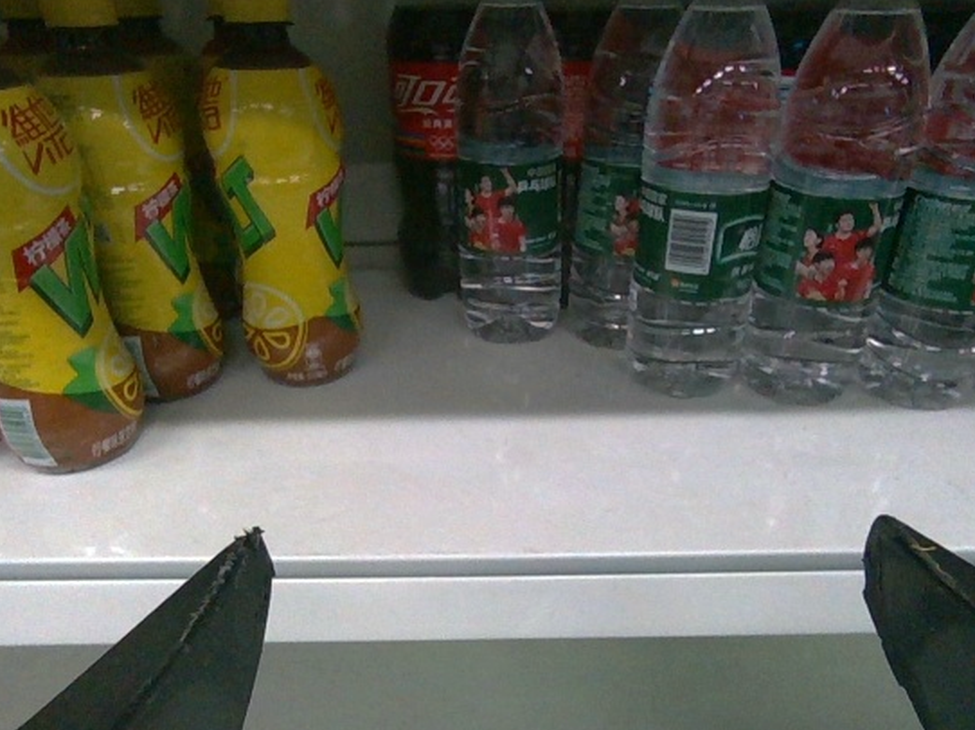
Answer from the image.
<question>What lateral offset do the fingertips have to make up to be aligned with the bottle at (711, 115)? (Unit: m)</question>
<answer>Maybe 0.09 meters right.</answer>
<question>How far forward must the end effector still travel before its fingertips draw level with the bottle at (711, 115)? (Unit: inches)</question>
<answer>Roughly 11 inches.</answer>
